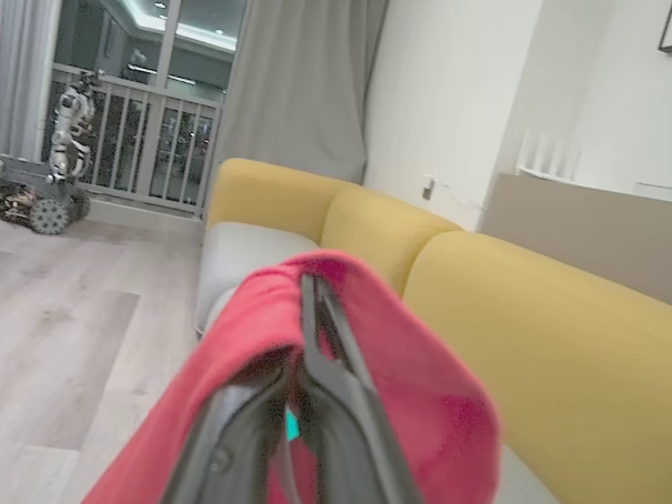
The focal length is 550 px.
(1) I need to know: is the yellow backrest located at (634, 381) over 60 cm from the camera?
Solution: yes
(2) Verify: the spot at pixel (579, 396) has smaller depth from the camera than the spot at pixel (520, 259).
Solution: yes
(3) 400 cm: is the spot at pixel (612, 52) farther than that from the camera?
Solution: no
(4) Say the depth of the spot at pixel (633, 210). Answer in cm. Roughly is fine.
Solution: ~142 cm
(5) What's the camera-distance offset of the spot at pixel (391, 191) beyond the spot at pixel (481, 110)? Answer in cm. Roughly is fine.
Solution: ~76 cm
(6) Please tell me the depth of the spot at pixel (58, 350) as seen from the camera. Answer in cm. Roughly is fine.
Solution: ~177 cm
